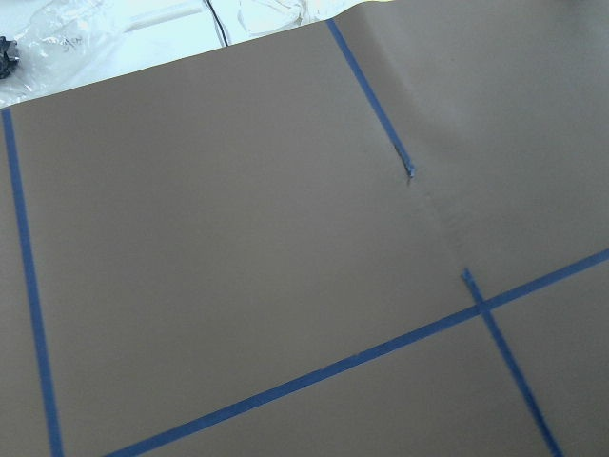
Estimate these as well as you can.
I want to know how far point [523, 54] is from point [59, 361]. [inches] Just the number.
24.7

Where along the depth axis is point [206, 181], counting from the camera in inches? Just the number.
18.7

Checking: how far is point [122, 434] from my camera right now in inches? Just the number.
15.0

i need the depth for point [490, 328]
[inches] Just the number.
16.8

